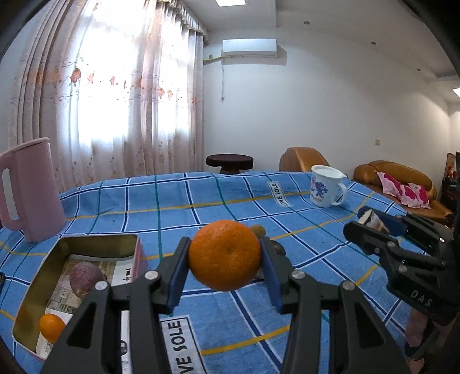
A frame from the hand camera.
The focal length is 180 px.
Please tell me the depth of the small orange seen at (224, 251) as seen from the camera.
approx. 0.094 metres
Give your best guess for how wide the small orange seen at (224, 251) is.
approx. 0.043 metres
